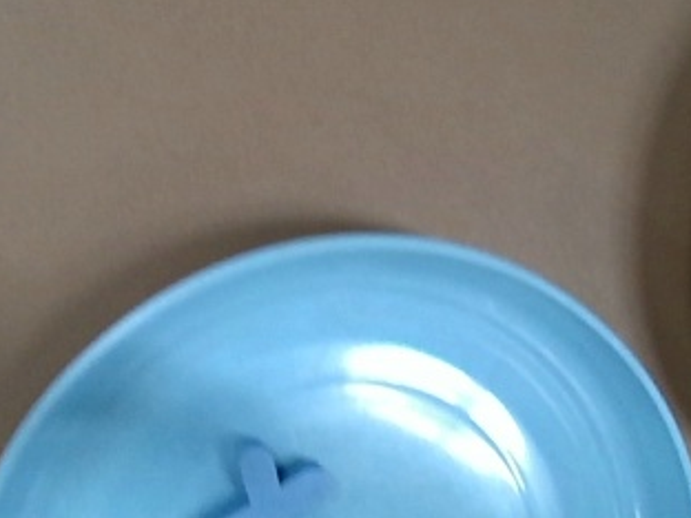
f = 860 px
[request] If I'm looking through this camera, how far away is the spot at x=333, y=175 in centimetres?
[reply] 23.2 cm
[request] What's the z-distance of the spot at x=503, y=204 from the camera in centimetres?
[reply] 24.5 cm
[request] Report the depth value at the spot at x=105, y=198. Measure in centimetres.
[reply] 21.8 cm
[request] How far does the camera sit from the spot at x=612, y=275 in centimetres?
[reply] 25.5 cm
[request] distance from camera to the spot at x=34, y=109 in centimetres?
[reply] 21.2 cm
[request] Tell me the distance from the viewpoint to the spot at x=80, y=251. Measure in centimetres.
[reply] 21.7 cm
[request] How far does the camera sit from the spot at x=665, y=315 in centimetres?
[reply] 26.0 cm
